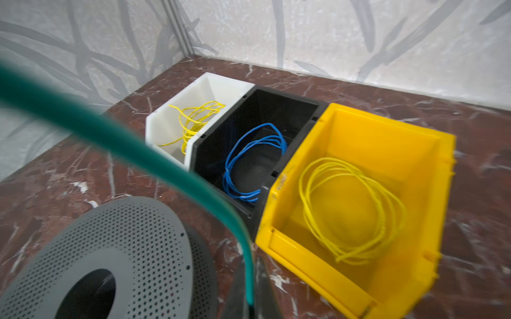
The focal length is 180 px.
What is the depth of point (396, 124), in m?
0.194
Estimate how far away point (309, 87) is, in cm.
39.2
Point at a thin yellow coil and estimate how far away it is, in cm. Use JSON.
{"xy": [332, 167], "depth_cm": 23.4}
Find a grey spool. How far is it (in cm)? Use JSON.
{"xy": [126, 244], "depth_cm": 18.2}
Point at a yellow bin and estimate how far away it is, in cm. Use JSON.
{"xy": [400, 153], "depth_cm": 20.5}
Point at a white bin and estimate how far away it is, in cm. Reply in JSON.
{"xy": [221, 89], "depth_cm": 34.2}
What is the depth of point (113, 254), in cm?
17.9
